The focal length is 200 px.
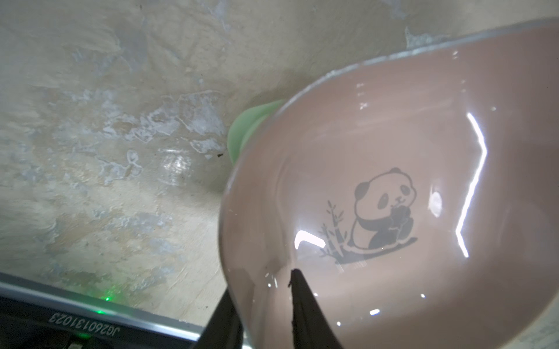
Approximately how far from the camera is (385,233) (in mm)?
115

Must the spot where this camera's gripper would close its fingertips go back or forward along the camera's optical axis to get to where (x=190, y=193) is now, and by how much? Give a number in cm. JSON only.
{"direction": "forward", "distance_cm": 3.1}

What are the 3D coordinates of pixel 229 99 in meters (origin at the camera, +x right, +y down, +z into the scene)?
(-0.024, -0.038, 0.114)

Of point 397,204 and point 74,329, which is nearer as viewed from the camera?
point 397,204

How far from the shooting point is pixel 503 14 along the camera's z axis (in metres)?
0.122

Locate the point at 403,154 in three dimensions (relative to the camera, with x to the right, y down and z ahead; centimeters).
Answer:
(7.1, -0.7, 10.3)

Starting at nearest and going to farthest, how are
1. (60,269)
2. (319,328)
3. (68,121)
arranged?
(319,328) < (68,121) < (60,269)

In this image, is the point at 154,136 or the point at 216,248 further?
the point at 216,248

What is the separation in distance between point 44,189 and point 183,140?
85 millimetres

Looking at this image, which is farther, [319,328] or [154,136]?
[154,136]

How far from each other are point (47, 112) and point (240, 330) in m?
0.140

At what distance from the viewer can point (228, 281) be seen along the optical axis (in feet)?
0.222

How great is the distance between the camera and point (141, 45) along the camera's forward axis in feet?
0.331

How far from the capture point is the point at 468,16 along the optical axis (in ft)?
0.391

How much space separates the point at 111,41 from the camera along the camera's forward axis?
0.325 ft

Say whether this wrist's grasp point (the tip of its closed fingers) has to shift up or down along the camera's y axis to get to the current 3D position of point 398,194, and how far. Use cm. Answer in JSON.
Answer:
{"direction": "up", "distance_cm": 3.7}

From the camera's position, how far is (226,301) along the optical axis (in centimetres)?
7.3

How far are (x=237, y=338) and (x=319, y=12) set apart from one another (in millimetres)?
147

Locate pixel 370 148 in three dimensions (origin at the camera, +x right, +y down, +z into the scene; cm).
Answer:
(5.2, -1.0, 10.1)

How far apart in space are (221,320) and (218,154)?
0.267ft

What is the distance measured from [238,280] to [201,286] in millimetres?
99

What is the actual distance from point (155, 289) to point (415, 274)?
0.177m

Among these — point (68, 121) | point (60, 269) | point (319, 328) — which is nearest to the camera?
point (319, 328)

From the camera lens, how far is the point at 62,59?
3.87 inches

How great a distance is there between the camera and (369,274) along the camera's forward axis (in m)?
0.119

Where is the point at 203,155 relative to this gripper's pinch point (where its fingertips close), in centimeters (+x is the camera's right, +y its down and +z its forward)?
(-4.2, -5.8, 2.6)

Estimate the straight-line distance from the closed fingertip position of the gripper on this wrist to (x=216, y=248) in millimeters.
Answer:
60
